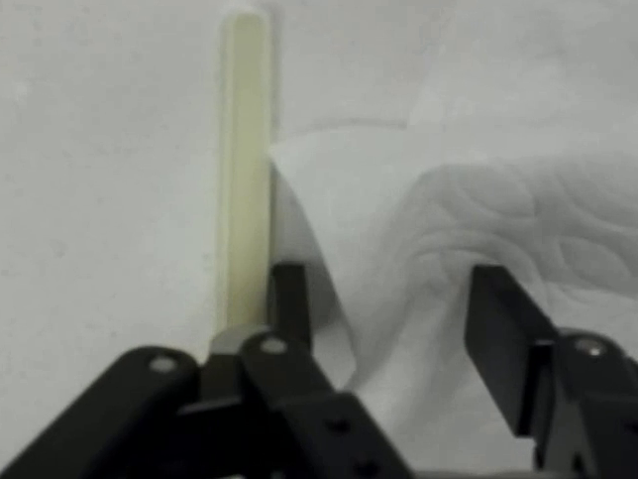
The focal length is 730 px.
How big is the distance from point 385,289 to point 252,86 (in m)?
0.052

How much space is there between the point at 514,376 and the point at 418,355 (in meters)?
0.031

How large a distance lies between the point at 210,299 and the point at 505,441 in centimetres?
9.5

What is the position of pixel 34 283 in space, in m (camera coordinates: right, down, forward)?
(-0.060, 0.009, 0.149)

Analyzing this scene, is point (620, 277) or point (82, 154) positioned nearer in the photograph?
point (82, 154)

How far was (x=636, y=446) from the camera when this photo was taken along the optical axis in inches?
3.79

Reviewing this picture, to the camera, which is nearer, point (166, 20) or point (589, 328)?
point (166, 20)

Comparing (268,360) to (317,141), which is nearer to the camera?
(268,360)

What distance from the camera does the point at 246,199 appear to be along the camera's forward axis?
0.158 metres

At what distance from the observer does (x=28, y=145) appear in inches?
5.47

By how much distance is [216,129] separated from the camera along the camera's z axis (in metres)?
0.150

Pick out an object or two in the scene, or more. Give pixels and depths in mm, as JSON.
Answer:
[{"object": "pale yellow strip", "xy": [246, 156], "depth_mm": 154}, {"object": "crumpled white paper towel", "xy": [615, 226], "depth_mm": 164}]

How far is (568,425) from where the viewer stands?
11.0 centimetres

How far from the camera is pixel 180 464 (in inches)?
4.53

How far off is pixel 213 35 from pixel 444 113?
0.183ft

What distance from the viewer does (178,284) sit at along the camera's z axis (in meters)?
0.159

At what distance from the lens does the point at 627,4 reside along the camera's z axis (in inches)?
6.81

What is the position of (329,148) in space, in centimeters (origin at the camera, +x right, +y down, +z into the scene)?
(0.2, -2.0, 15.9)
